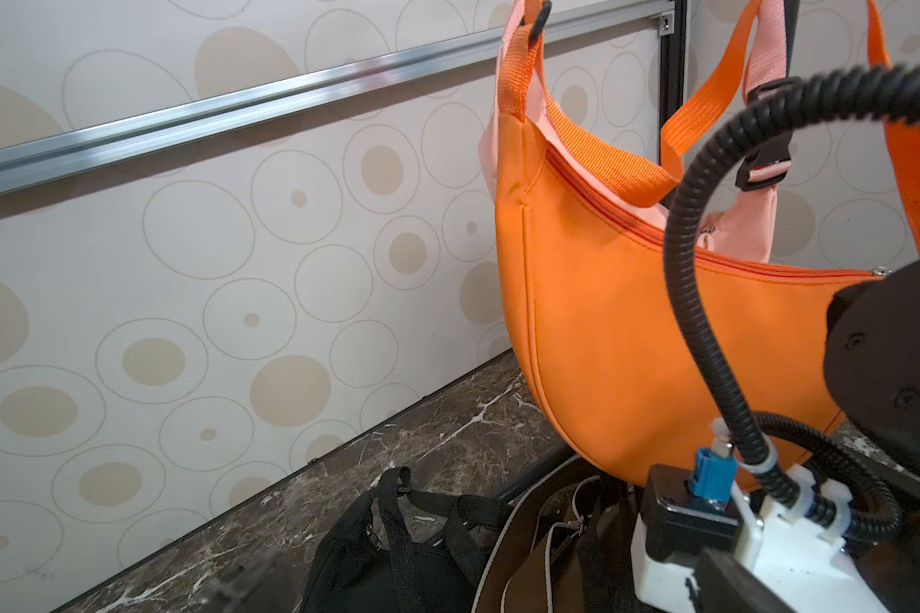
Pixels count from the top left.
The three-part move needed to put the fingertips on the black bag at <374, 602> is 4.4 inches to the left, 10.9 inches down and 6.6 inches forward.
